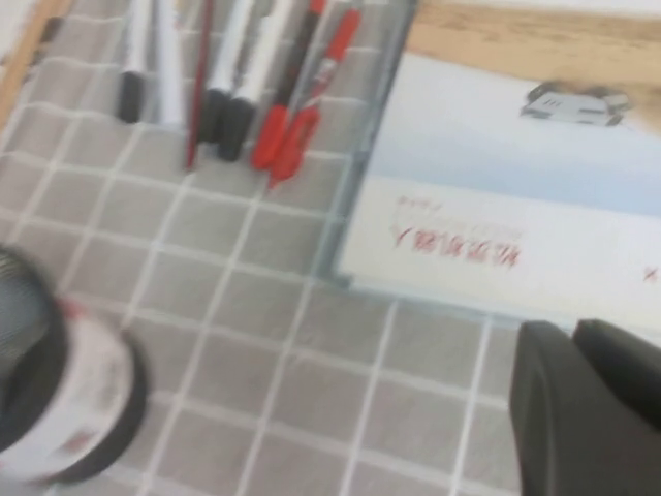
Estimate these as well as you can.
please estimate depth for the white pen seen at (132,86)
41cm

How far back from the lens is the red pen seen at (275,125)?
38cm

